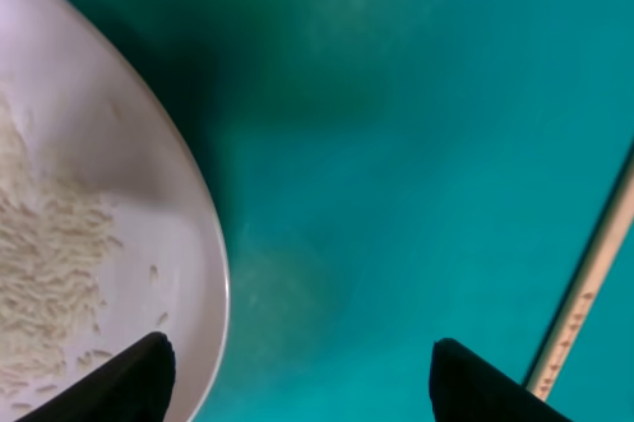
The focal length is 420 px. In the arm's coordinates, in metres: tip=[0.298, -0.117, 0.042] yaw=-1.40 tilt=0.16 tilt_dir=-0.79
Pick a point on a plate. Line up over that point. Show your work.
Plate: at (86, 106)
Going straight down, the gripper lands at: (283, 263)
Error right in the image: about -0.051 m
Error up in the image: about 0.052 m
Image right, in the arm's axes = (cos(yaw), sin(yaw)) = (cos(-1.40), sin(-1.40)) = (0.170, -0.985)
Image up, in the arm's axes = (-sin(yaw), cos(yaw)) = (0.985, 0.170)
Move = error right * image right + error up * image up = -0.051 * (0.170, -0.985) + 0.052 * (0.985, 0.170) = (0.043, 0.059) m
Goal = tip + move = (0.298, -0.117) + (0.043, 0.059) = (0.341, -0.058) m
Distance to move = sqrt(0.043^2 + 0.059^2) = 0.073 m
Lined up already (within 0.02 m)? 0.073 >= 0.02, so no
